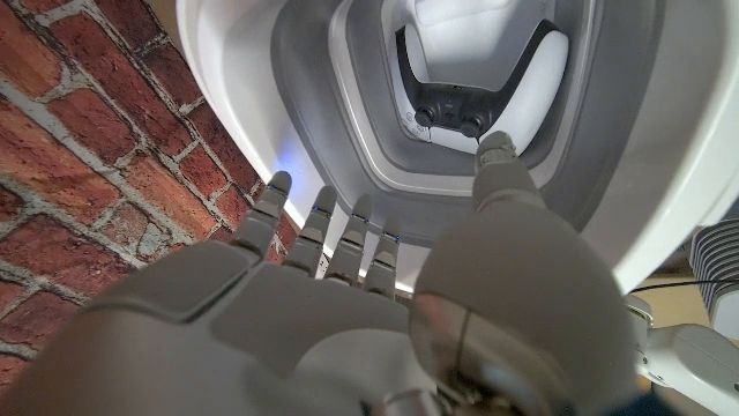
Could you estimate how far the spot at column 386, row 125 is from the camera? Measure in m. Number only.
0.276
Which is nearer to us in this shot, the spot at column 194, row 193 or the bucket at pixel column 231, row 71? Not visible? Then just say "null".
bucket at pixel column 231, row 71
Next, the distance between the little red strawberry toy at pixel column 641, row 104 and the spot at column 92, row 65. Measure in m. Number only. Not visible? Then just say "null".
null
